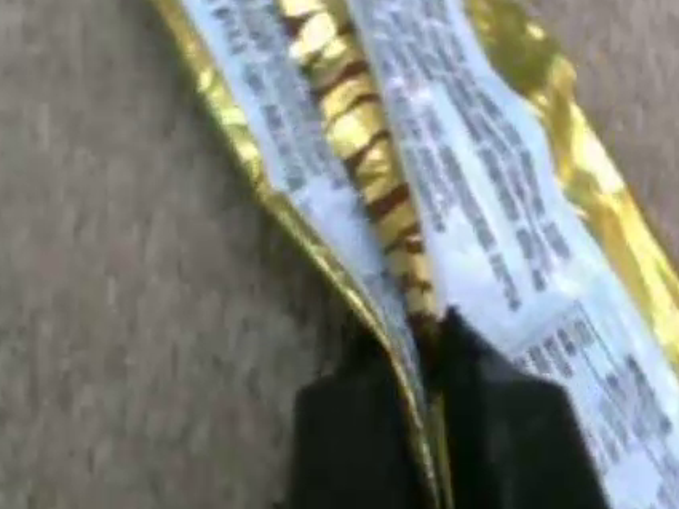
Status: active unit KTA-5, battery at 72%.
Depth estimate for the point at [398, 114], please. Give it in m. ~0.132m
From this vantage point, how far off is the point at [444, 355] in m? ~0.117m
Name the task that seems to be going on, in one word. Grasping
Estimate depth: the point at [424, 225]. Give it in m. ~0.125m
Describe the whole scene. A shiny gold wrapper with pale panels of dark printed text is held at the bottom of the view by dark gripper fingers. Its centre seam shows gold with dark reddish stripes. Behind it is a plain, blurry brownish-grey surface.
The wrapper at pixel [412, 150] closer than 0.3m to the lens? Yes
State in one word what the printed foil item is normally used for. Packaging
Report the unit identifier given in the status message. KTA-5
